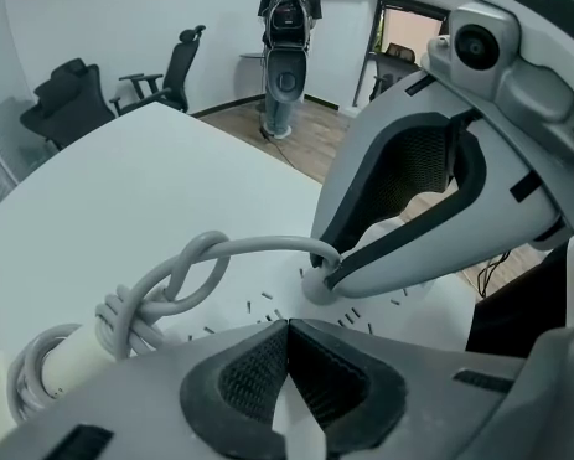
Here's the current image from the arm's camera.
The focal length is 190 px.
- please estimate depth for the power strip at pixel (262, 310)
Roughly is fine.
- 15 cm
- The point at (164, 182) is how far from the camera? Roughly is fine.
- 23 cm
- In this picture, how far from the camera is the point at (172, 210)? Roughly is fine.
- 20 cm
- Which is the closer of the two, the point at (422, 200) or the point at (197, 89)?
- the point at (422, 200)
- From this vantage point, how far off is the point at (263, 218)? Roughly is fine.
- 21 cm
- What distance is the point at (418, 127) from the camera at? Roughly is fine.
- 8 cm
